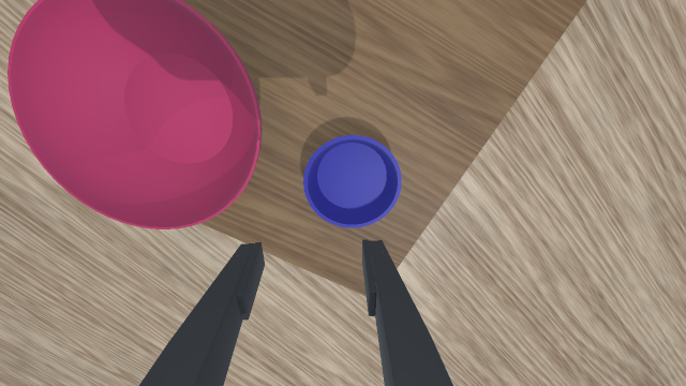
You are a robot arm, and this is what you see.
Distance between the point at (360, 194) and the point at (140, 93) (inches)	6.8
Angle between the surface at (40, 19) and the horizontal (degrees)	80
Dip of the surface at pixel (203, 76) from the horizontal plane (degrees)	0
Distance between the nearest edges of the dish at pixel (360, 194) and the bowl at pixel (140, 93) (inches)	1.4
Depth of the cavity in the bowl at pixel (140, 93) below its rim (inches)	1.8
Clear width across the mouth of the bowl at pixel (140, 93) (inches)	5.3
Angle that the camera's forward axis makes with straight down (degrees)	21
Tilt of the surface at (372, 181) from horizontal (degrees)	0
